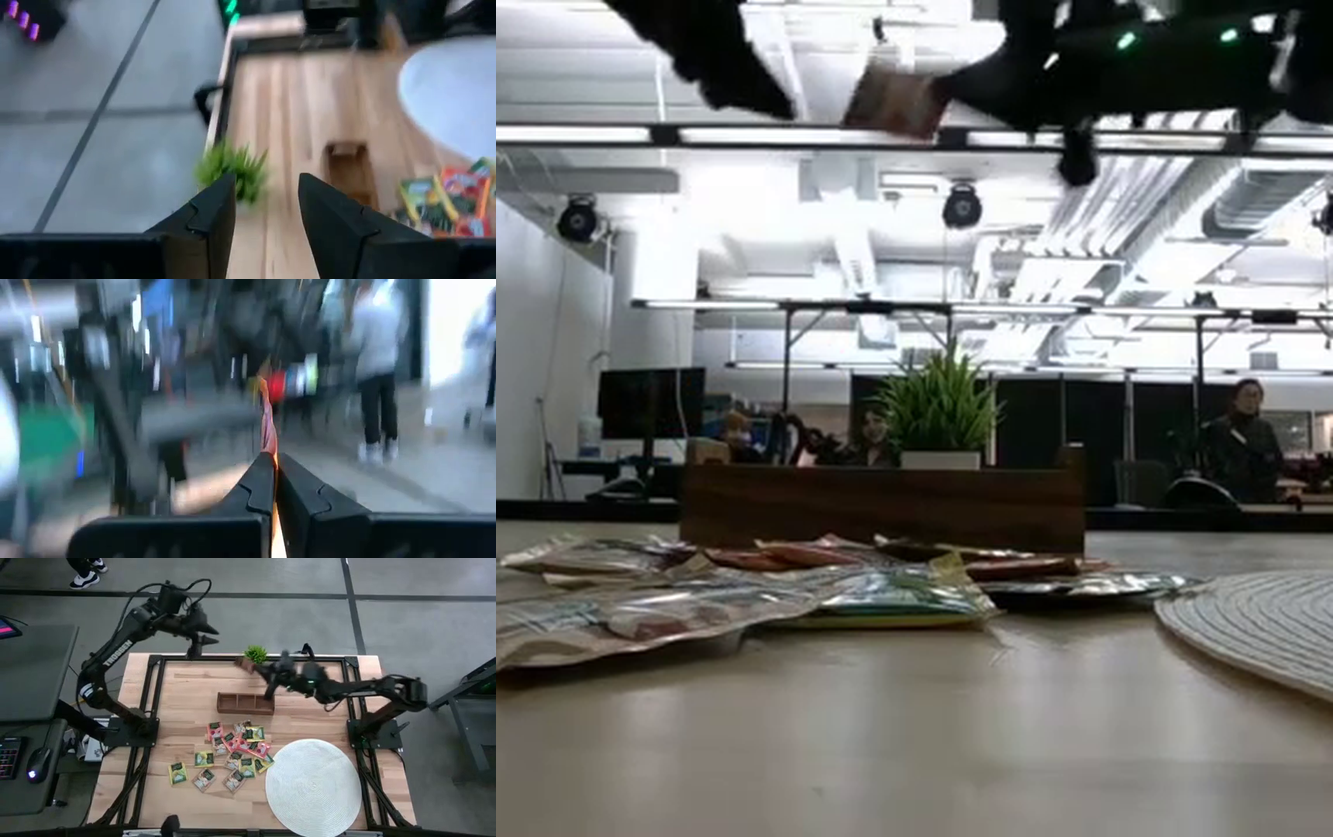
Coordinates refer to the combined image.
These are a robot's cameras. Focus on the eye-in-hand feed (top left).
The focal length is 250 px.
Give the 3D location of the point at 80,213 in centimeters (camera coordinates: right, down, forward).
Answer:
(-105.1, 44.4, 154.0)

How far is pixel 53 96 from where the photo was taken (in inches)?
89.65

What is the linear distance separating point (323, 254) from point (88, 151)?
2.129 m

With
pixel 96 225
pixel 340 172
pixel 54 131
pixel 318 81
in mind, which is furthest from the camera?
pixel 54 131

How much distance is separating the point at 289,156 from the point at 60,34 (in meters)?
3.596

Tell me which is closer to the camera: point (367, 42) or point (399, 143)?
point (399, 143)

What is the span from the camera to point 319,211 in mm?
82

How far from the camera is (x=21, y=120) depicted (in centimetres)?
215.8

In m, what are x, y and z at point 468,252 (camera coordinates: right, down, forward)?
(0.031, 0.016, 0.035)

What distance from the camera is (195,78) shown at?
2132 mm

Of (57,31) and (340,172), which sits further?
(57,31)

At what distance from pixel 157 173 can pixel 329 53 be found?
1338 mm

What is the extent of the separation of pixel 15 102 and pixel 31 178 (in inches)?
40.69

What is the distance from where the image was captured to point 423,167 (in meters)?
0.454

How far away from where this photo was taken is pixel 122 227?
1.447 meters

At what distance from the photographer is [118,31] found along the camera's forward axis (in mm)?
2782

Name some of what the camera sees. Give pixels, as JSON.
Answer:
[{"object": "plant", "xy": [232, 167]}]

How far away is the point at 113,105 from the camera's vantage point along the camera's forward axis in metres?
2.092
